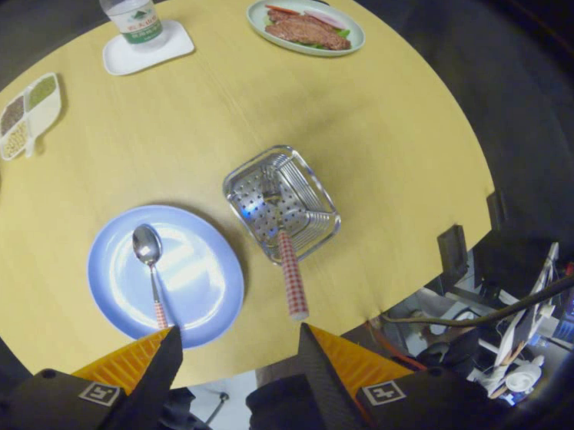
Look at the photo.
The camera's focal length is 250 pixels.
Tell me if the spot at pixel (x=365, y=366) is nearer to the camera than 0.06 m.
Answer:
No.
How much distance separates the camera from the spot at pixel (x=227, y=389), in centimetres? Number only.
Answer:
104
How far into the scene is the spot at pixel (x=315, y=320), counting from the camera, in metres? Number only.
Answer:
0.33
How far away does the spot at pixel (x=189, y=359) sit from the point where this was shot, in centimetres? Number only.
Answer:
30
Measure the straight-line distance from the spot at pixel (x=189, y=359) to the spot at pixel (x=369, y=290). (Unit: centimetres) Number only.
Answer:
30
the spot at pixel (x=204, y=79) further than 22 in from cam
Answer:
No.
